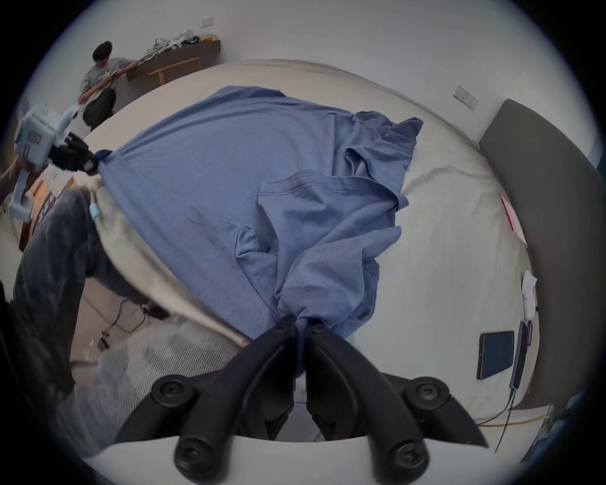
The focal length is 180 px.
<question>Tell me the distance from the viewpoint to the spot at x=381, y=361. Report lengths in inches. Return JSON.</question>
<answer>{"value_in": 5.2}</answer>
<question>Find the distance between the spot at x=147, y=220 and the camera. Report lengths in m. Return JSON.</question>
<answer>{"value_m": 0.155}</answer>
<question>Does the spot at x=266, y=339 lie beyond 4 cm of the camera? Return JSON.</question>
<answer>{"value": true}</answer>
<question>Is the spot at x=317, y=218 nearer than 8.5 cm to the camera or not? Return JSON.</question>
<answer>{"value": false}</answer>
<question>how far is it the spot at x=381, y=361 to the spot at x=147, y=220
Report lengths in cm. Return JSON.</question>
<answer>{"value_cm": 28.7}</answer>
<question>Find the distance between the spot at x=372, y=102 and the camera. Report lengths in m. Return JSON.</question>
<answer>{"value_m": 0.476}</answer>
